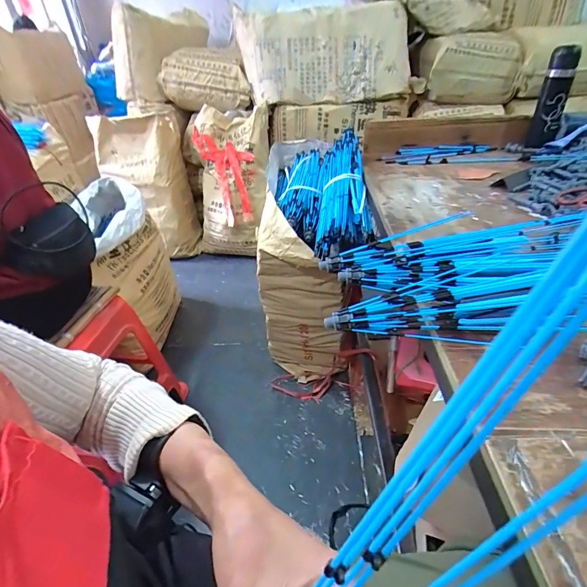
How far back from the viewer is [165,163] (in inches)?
81.01

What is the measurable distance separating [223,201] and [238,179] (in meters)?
0.17

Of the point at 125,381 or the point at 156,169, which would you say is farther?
the point at 156,169

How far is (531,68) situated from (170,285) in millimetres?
2054

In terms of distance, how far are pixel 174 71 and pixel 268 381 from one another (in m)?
1.93

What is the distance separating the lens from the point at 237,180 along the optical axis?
79.63 inches

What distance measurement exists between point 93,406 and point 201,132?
2045 mm

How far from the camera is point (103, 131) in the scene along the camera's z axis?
2027 mm

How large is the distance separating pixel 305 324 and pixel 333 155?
1.770 ft

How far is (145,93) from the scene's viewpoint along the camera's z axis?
2.18 m

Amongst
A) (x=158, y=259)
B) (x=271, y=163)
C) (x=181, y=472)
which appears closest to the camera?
(x=181, y=472)

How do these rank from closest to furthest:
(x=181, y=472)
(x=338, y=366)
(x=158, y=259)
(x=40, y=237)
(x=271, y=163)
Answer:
1. (x=181, y=472)
2. (x=40, y=237)
3. (x=271, y=163)
4. (x=338, y=366)
5. (x=158, y=259)

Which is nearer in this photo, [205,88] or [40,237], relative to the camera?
[40,237]

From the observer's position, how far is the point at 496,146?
3.595 feet

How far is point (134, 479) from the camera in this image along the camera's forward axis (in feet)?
0.98

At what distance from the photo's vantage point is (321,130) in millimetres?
2165

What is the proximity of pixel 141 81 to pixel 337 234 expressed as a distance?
1.92 m

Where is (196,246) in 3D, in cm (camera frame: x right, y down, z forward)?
(-62.1, -30.3, 236.9)

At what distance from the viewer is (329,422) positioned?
1285mm

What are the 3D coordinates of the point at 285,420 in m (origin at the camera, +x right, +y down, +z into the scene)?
(-0.029, 0.464, 1.341)

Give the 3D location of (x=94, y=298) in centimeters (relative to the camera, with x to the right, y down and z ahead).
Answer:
(-58.5, 1.5, 108.3)

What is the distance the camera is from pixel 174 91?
7.356 ft

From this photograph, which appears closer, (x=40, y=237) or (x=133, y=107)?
(x=40, y=237)
